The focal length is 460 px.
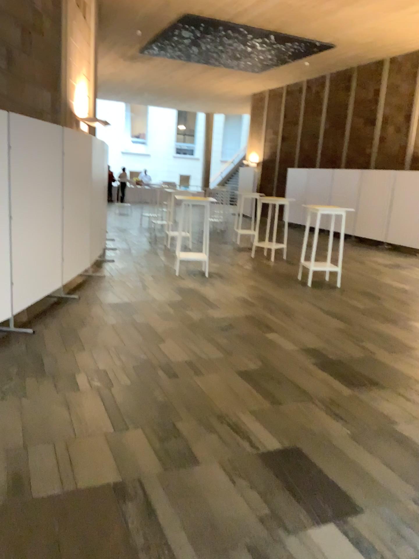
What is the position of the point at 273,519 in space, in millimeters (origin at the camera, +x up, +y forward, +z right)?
(-1118, 2150, 289)

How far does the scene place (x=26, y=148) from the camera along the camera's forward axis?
4.25m

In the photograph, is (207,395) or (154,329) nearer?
(207,395)

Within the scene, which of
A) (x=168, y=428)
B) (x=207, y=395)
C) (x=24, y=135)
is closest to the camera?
(x=168, y=428)

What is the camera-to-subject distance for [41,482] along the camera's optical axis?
2293 mm

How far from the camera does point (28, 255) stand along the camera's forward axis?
4473 millimetres

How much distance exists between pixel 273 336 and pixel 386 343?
3.71 ft

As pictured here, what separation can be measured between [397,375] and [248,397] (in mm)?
1384

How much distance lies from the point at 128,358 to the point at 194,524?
6.39ft

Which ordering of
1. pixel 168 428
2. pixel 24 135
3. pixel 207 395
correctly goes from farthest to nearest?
1. pixel 24 135
2. pixel 207 395
3. pixel 168 428

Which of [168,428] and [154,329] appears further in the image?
[154,329]

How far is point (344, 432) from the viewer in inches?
116

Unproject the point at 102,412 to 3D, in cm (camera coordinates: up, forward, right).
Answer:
(-86, 298, -69)

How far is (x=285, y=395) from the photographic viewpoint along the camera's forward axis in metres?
3.42

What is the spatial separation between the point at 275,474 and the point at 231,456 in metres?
0.27

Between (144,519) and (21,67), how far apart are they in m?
4.35

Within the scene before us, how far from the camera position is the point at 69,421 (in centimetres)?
285

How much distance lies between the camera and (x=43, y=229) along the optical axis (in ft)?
15.6

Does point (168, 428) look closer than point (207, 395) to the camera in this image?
Yes

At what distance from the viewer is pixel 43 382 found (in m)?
3.35

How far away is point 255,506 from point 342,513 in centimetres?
42

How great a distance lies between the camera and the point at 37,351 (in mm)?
3893

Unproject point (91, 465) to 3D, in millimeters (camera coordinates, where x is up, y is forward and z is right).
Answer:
(-986, 2449, -626)
